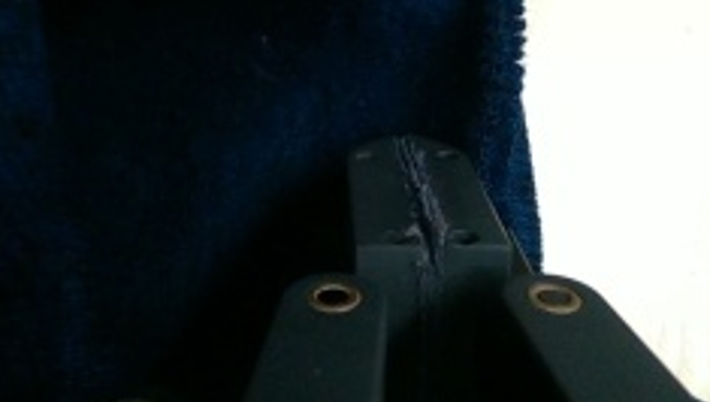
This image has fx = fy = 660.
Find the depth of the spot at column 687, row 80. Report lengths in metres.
0.135 metres.

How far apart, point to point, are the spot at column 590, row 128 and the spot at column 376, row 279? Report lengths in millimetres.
70 millimetres.

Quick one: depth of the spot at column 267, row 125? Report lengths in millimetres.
97 millimetres.

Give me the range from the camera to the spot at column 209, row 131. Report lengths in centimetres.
9.4 centimetres.

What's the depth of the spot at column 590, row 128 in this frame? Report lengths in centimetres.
12.9 centimetres.

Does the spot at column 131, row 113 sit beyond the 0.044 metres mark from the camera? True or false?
True.

